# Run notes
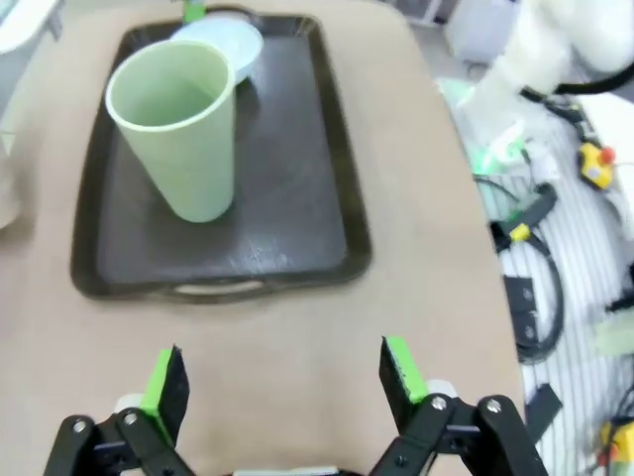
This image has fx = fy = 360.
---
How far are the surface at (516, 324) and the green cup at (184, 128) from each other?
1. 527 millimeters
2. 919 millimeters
1

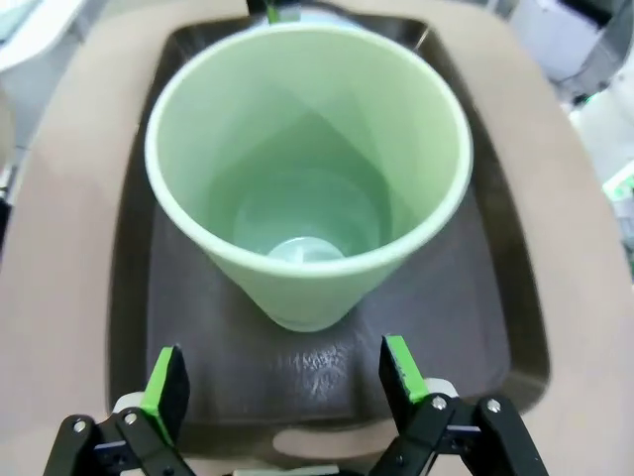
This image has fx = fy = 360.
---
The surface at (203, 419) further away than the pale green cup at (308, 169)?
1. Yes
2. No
1

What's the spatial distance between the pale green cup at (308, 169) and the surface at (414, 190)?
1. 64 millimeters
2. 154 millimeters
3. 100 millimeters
1

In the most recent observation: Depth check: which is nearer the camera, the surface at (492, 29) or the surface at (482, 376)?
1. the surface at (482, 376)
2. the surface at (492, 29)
1

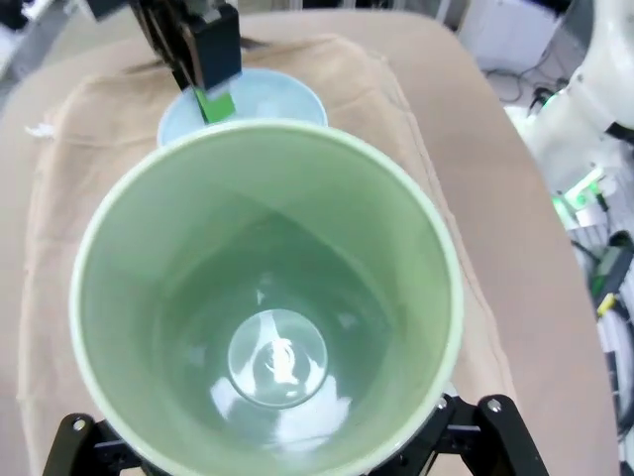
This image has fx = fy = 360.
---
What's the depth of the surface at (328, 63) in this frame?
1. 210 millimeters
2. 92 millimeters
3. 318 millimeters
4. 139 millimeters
3

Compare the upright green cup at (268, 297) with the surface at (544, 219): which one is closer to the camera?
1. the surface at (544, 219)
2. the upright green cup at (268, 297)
2

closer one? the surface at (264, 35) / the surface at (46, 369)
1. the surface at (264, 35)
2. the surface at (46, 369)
2

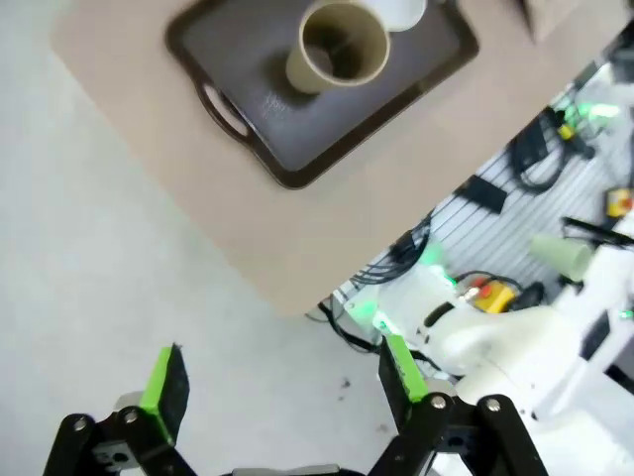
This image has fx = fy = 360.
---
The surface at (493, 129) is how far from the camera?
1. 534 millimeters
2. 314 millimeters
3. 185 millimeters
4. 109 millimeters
1

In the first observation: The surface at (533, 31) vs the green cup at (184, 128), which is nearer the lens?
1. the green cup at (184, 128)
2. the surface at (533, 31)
1

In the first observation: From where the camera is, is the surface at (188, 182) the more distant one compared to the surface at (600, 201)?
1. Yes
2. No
2

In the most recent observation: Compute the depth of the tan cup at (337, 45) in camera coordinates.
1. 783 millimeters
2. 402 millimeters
2

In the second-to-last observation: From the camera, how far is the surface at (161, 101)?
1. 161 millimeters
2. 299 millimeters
2

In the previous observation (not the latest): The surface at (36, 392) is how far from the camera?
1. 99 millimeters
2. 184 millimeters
2

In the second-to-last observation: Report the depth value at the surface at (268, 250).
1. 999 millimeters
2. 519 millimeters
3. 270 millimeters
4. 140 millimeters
4

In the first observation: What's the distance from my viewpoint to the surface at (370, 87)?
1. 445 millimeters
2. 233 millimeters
1

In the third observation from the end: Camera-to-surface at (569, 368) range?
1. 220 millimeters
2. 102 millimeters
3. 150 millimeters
1

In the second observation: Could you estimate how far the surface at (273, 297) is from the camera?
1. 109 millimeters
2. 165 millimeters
1

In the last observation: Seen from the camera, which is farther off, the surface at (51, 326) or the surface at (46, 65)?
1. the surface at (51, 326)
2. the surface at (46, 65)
1

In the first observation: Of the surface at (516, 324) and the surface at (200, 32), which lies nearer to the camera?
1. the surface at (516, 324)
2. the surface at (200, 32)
2

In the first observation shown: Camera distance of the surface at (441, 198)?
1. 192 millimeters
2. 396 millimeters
2

